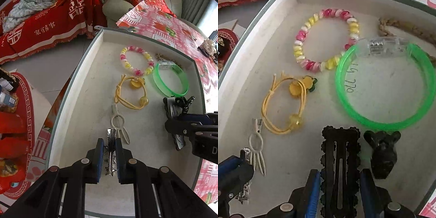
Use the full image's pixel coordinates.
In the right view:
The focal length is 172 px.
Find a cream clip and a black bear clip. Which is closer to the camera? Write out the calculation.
Cream clip: at (257, 147), depth: about 15.5 cm
Black bear clip: at (382, 153), depth: about 11.3 cm
Compare the depths: 11.3 < 15.5
Closer: black bear clip
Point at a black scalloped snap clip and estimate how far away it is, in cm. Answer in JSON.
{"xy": [341, 178], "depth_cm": 12.4}
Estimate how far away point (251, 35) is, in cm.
14.6
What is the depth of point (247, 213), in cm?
15.8
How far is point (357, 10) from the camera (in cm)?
13.5
